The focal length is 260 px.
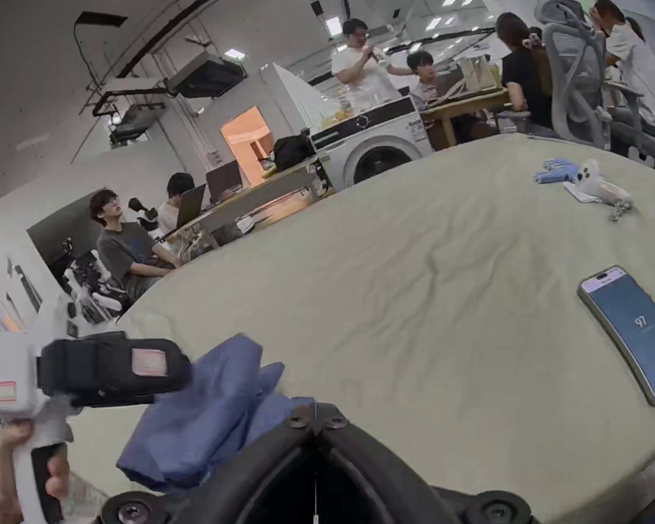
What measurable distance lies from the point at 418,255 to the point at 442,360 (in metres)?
0.199

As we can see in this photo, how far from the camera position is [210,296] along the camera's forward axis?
2.143 feet

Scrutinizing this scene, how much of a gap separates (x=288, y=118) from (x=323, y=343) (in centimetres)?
644.5

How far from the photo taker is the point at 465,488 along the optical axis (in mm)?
115

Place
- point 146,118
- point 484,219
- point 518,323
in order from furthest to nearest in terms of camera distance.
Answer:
point 146,118 → point 484,219 → point 518,323

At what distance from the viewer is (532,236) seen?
29.8cm

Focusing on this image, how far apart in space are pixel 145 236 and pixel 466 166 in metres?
2.043

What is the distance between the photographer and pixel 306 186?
145.9 centimetres

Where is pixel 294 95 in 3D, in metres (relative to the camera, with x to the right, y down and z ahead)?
(-0.738, -4.072, 5.623)

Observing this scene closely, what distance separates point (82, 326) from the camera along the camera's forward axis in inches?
105.37

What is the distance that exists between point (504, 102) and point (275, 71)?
19.128 feet

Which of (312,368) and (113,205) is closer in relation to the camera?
(312,368)

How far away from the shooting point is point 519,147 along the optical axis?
2.137ft

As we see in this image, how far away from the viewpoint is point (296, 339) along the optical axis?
0.342m

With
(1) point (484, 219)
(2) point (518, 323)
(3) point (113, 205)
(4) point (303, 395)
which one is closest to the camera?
(2) point (518, 323)

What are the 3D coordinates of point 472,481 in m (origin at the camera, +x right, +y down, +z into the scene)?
(0.101, 0.143, 0.117)

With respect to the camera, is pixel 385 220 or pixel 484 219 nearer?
pixel 484 219

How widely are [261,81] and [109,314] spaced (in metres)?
5.723

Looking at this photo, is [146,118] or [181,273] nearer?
[181,273]

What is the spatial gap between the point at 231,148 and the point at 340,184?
5705 millimetres

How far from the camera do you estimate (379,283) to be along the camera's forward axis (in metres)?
0.372

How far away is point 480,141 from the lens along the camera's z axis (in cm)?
92.5

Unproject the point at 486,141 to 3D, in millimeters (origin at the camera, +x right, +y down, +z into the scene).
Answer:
(642, -500, 888)
